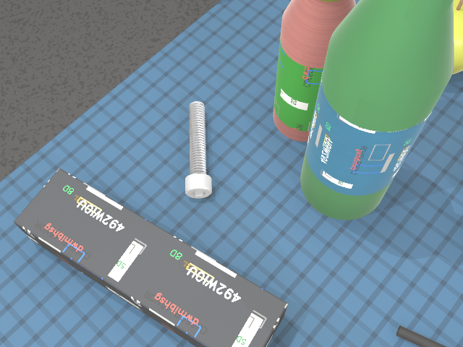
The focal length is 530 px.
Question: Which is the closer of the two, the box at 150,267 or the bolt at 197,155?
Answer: The box.

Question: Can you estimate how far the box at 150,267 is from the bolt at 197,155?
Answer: 3.7 inches.

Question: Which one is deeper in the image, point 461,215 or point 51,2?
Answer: Point 51,2.

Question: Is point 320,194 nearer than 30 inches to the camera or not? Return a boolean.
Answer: True

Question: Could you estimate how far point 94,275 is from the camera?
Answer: 12.4 inches.

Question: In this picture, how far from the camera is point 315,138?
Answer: 12.1 inches.

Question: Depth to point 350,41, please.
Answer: 9.3 inches.

